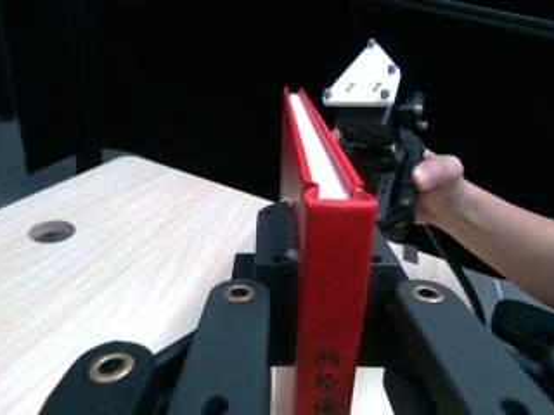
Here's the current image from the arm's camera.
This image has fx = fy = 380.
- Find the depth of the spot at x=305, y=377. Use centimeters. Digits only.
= 7.4
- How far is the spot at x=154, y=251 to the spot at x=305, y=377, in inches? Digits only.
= 16.4
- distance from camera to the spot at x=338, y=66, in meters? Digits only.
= 1.241
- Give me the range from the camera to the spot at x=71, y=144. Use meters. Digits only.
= 1.640
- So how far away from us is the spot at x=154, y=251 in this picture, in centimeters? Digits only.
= 46.1
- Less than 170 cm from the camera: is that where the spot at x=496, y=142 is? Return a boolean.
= True
